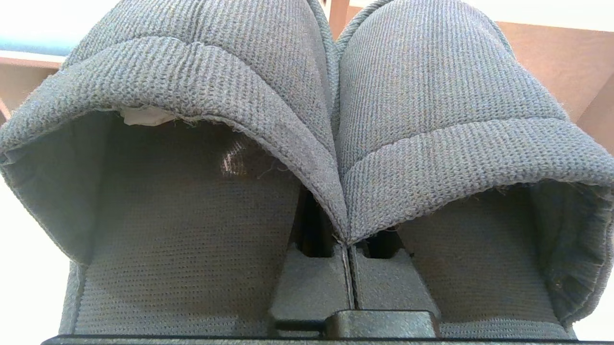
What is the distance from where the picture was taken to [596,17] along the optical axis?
23.67 inches

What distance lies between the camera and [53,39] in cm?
68.4

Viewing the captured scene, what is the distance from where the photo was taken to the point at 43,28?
672 mm

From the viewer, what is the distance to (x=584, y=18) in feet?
1.981

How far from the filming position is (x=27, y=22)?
66.5 centimetres
